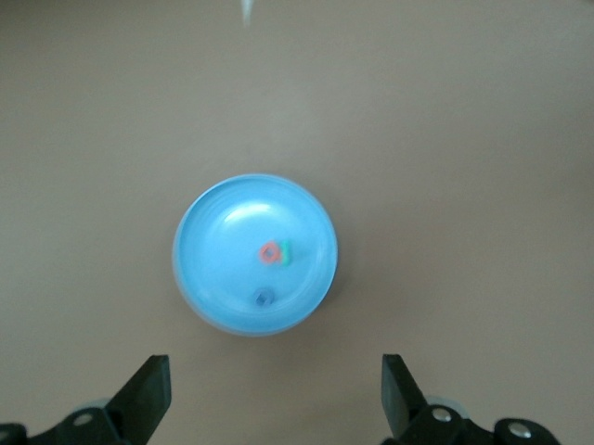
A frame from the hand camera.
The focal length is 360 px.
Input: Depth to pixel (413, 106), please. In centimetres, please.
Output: Maybe 45.4 centimetres.
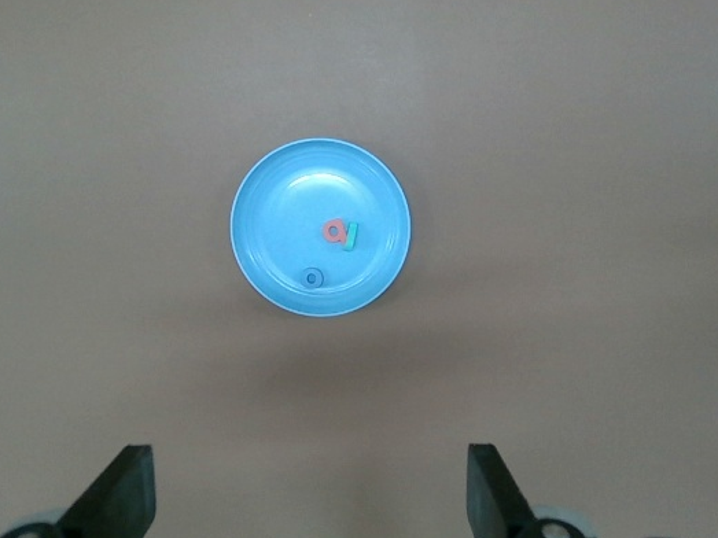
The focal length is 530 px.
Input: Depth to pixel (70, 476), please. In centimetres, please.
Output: Maybe 66.0 centimetres.
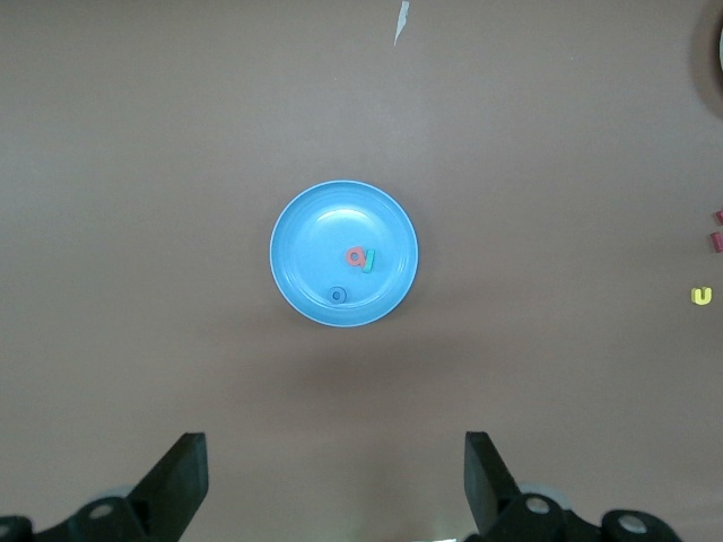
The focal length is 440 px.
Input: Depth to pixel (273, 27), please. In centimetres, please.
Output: Maybe 55.7 centimetres.
